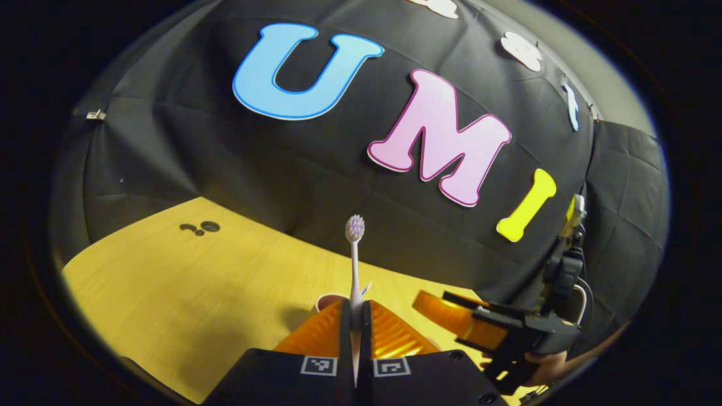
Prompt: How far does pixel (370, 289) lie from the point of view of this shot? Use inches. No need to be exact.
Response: 19 inches

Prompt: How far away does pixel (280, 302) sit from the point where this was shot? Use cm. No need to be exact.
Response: 31 centimetres

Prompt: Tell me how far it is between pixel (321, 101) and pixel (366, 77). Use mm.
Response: 121 millimetres

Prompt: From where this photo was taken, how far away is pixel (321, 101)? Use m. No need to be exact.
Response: 0.40 metres

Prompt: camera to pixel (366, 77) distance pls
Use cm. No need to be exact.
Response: 39 centimetres

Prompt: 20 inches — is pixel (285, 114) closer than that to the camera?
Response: yes

